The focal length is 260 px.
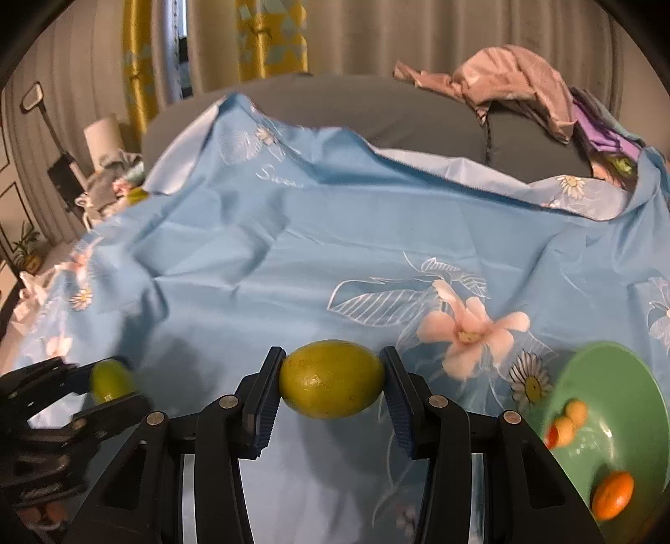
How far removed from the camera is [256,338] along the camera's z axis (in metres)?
0.215

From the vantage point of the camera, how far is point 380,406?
17.3cm

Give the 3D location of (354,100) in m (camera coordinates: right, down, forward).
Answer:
(0.036, -0.329, 0.368)

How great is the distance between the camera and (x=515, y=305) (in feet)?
0.712

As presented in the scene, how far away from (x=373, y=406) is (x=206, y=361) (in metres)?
0.144

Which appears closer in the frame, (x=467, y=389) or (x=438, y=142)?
(x=467, y=389)

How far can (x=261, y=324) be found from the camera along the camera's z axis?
0.721 feet

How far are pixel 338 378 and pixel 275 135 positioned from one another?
39.5cm

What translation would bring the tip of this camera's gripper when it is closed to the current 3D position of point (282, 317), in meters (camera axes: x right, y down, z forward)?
(-0.045, -0.010, 0.088)

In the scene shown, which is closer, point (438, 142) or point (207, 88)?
point (438, 142)

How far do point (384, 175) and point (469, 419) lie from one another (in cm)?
41.0

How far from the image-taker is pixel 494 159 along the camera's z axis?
0.366 metres

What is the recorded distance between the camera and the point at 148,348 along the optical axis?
20.3 cm

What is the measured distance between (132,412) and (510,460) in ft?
0.553

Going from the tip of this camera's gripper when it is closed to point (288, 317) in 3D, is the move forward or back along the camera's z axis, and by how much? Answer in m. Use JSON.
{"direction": "forward", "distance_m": 0.087}

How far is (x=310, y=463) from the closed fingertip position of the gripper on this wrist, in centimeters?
8.6

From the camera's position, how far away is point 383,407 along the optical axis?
0.565 feet

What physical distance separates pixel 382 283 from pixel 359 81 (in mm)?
418

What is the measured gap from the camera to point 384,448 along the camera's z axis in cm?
15.0

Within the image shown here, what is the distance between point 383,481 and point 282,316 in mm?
154

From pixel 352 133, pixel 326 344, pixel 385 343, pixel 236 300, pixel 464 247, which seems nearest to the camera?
pixel 326 344

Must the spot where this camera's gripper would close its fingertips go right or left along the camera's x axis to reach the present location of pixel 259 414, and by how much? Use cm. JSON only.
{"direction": "left", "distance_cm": 2.5}

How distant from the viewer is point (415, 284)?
0.212 meters

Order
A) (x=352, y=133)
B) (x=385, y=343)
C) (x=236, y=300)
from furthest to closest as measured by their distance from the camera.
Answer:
(x=352, y=133) > (x=236, y=300) > (x=385, y=343)

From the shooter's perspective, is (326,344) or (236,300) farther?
(236,300)

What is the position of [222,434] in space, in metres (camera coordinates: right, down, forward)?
(-0.032, 0.043, 0.061)

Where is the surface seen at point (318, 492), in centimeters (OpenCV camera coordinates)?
(-1.0, 13.4, 12.9)
